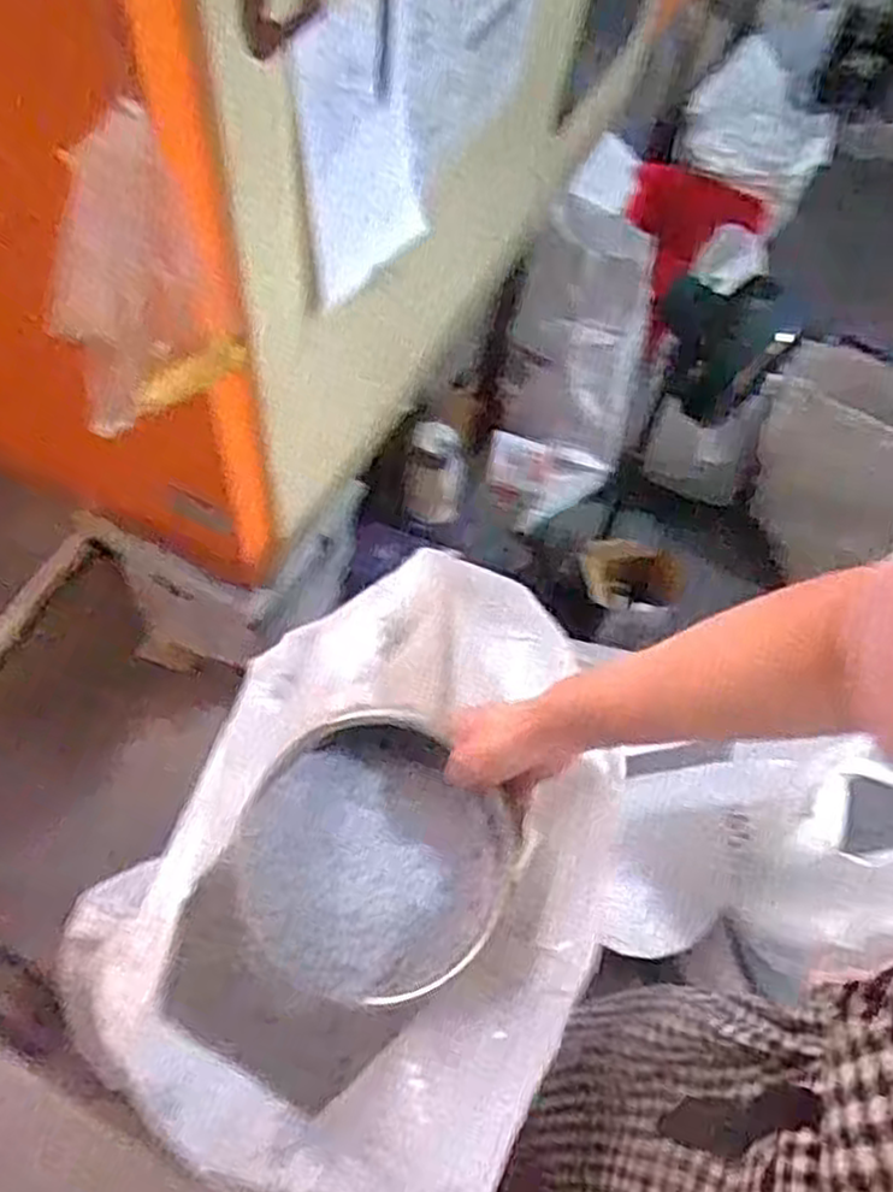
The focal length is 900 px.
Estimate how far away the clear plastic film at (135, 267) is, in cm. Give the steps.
Edge pixels: (68, 150), (173, 406)
Physical size ≈ 23.7 cm
Size in the image = √((173 − 68)² + (406 − 150)²) = 277 px
Distance = focal length × physical size / size in the image = 900 × 23.7 / 277 = 77.0 cm
